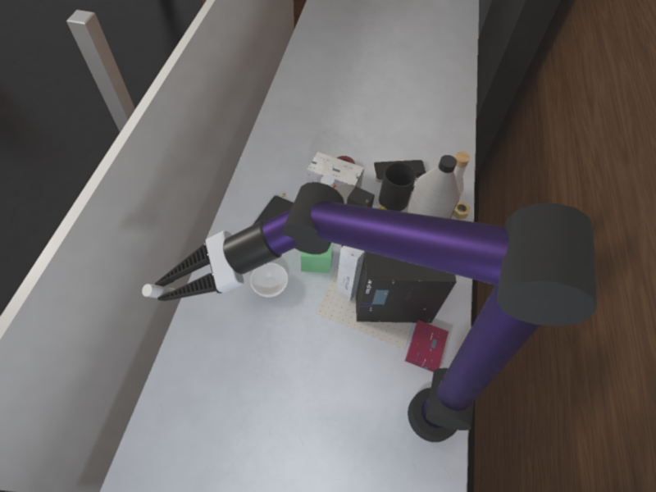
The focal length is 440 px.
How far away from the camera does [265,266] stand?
3.224 feet

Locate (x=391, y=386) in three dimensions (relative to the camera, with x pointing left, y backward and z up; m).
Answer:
(-0.127, -0.877, -0.281)

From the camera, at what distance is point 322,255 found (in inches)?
37.62

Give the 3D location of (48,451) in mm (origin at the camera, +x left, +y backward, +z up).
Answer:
(498, -783, -367)

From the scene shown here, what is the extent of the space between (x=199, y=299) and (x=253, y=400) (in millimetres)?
253

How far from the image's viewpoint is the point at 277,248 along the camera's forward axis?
0.635 meters

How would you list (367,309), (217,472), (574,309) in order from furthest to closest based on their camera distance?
(367,309) > (217,472) > (574,309)

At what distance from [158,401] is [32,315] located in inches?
11.26

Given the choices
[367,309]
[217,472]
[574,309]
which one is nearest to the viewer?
[574,309]

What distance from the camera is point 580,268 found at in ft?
1.097

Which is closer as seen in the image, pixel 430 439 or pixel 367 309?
pixel 430 439

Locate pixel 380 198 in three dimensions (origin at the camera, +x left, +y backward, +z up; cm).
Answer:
(-13.2, -111.2, 12.0)

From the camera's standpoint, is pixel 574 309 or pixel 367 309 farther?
pixel 367 309

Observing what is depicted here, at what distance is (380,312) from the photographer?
0.902 metres

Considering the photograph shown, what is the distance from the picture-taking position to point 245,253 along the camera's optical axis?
63.7cm

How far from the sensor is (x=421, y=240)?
44.7cm

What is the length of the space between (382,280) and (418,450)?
328mm

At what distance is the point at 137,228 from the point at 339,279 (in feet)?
1.471

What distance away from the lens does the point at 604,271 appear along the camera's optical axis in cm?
97.7

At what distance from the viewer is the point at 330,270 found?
3.276 feet

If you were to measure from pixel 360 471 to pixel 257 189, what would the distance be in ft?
2.283

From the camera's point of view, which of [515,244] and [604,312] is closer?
[515,244]

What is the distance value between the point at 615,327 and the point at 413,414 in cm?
46.2
